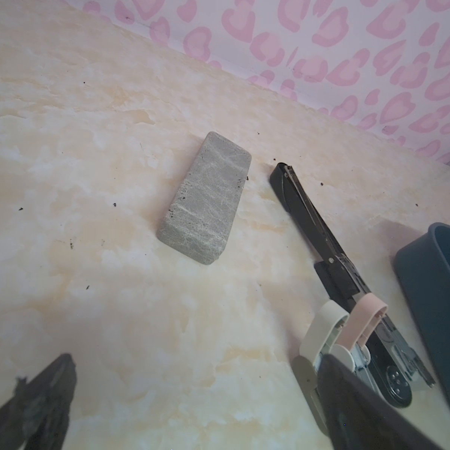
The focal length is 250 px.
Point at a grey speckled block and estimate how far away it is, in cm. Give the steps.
Position in the image: (205, 203)
Edge pixels: (179, 184), (236, 211)
Span in the image = √((236 - 179)² + (211 - 184)²) = 63 px
Actual span ≈ 6.6 cm
Depth = focal length · actual span / span in the image = 250 · 6.6 / 63 = 26.2 cm
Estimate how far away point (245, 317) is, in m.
0.248
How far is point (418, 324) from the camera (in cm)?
32.2
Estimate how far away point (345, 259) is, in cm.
30.1
